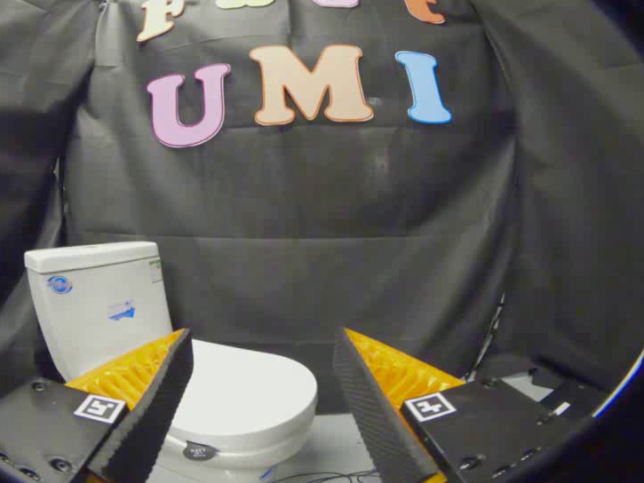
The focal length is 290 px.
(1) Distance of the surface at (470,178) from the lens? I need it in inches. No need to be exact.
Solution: Approximately 34 in.
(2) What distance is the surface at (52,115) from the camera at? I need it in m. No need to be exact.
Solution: Approximately 0.55 m.
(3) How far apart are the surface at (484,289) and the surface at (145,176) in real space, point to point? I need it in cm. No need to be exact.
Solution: Approximately 124 cm.
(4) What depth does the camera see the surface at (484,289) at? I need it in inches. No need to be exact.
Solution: Approximately 36 in.
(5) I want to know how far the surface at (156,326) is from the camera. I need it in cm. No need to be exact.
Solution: Approximately 67 cm.
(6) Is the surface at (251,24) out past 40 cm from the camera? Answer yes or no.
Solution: Yes.
